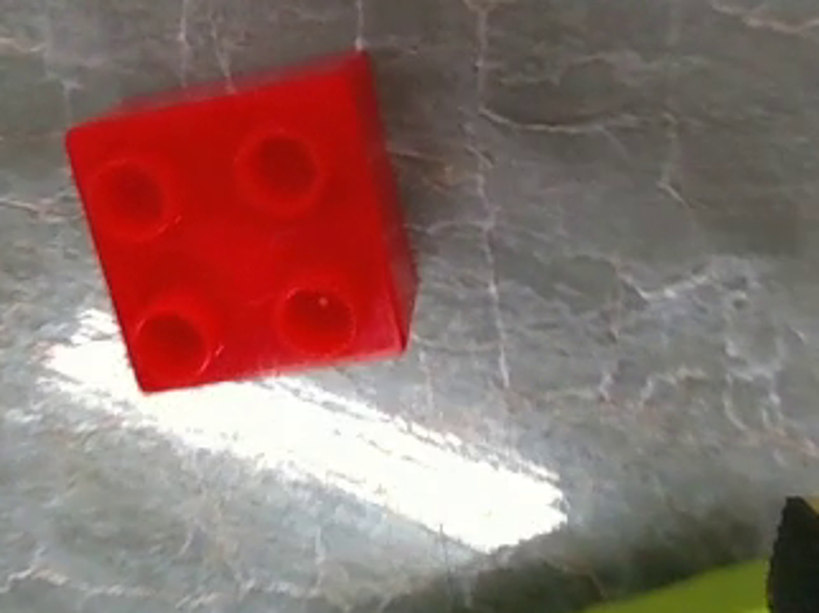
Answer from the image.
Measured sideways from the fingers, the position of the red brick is 1.3 cm left.
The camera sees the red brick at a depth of 10.5 cm.
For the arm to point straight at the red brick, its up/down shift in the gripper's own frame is 2.2 cm up.
